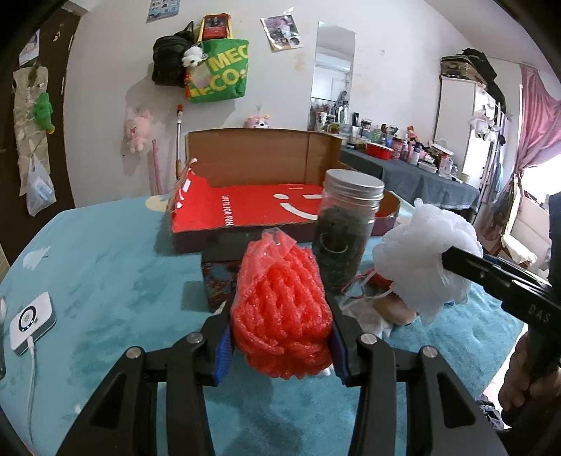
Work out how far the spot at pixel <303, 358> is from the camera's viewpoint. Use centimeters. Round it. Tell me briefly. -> Somewhere near 8 centimeters.
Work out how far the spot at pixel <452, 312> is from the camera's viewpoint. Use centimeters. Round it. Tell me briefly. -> Somewhere near 20 centimeters.
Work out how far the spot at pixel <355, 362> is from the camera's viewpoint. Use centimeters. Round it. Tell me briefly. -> Somewhere near 7 centimeters.
